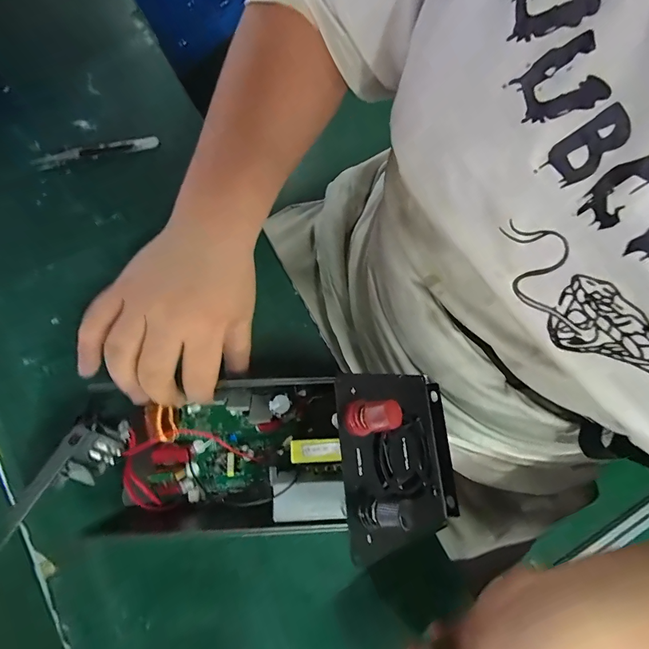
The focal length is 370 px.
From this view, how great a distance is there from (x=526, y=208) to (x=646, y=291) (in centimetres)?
6.9

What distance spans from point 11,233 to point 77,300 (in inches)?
3.26

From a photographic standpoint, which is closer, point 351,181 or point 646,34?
point 646,34

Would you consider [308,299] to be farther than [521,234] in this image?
Yes

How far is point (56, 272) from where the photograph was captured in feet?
1.12

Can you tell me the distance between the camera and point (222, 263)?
0.28 metres

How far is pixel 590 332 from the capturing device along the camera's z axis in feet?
0.66

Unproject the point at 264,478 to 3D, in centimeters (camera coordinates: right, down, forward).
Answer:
(-4.8, 12.3, 29.7)

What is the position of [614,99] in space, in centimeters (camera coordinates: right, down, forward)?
(12.1, -9.3, 15.5)

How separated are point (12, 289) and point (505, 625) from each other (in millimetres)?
456

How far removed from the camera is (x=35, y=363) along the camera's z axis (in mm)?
327

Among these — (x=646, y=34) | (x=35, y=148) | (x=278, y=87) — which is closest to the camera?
(x=646, y=34)

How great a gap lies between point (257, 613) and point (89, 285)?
0.31 metres

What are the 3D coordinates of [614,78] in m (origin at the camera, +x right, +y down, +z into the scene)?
(0.118, -0.100, 0.152)

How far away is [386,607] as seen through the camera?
11.86 inches

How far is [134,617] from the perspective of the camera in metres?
0.28

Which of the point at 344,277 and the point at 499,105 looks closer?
the point at 499,105

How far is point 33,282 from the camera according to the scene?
1.112 feet

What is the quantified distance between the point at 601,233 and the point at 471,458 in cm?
30.8

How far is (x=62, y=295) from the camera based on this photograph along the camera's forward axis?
340 millimetres

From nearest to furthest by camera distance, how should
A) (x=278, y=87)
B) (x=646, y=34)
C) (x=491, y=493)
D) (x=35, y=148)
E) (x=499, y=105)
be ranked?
(x=646, y=34) < (x=499, y=105) < (x=278, y=87) < (x=35, y=148) < (x=491, y=493)

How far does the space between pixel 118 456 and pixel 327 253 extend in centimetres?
29.4

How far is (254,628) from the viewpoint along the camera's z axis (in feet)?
0.95
